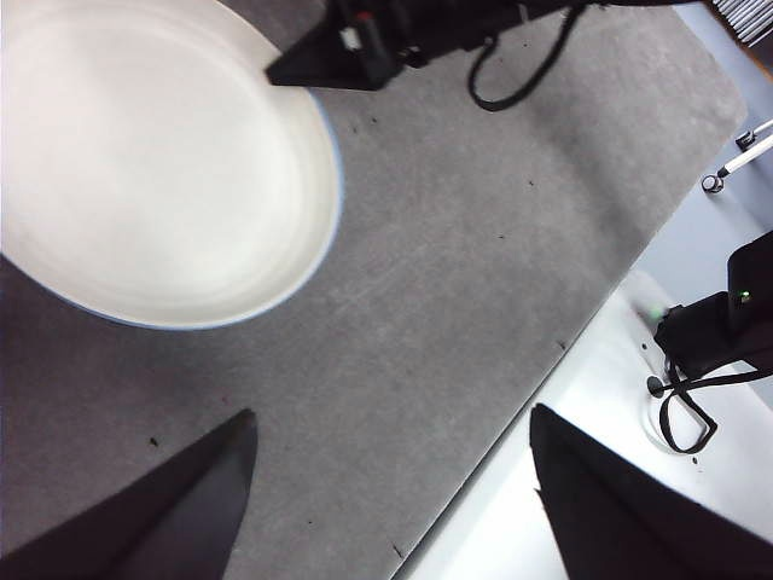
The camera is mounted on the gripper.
gripper-frame vertical shift to the white plate at (146, 168) - up by 0.029 meters
the white plate at (146, 168) distance along gripper axis - 0.193 meters
the white plate at (146, 168) left-right relation to gripper - left
